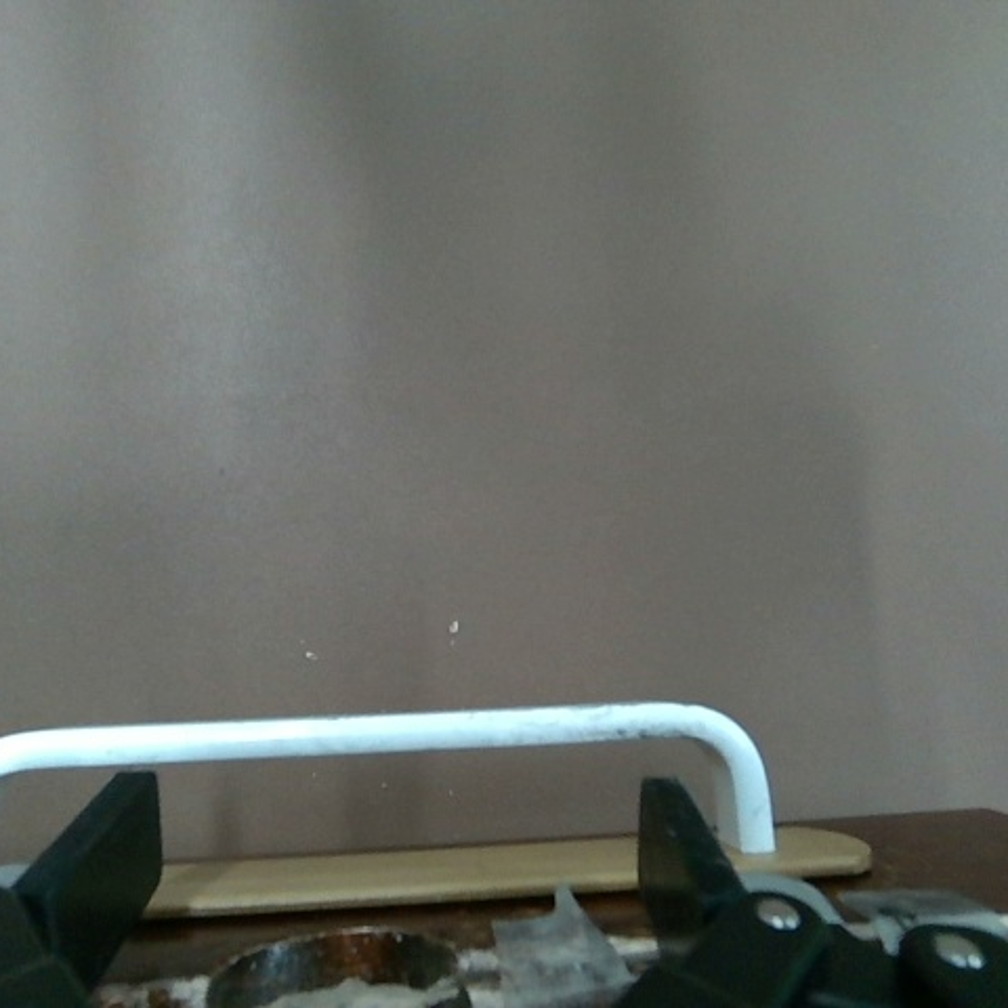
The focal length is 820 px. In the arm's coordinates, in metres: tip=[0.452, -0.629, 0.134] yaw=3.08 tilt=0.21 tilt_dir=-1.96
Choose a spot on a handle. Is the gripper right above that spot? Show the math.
Handle: at (343, 736)
Going straight down, the gripper lands at: (400, 722)
Gap right in the picture ≈ -0.012 m
Gap up in the picture ≈ 0.016 m
Picture right, in the arm's axes = (cos(yaw), sin(yaw)) = (cos(3.08), sin(3.08)) = (-0.998, 0.062)
Picture up, in the arm's axes = (-sin(yaw), cos(yaw)) = (-0.062, -0.998)
Move = gap right × picture right + gap up × picture up = -0.012 × (-0.998, 0.062) + 0.016 × (-0.062, -0.998) = (0.011, -0.017) m
New position = tip + move = (0.452, -0.629) + (0.011, -0.017) = (0.463, -0.646) m
Length of the move = √(0.011² + (-0.017)²) = 0.02025 m
Lined up (within 0.02 m)? 0.02025 ≥ 0.02, so no
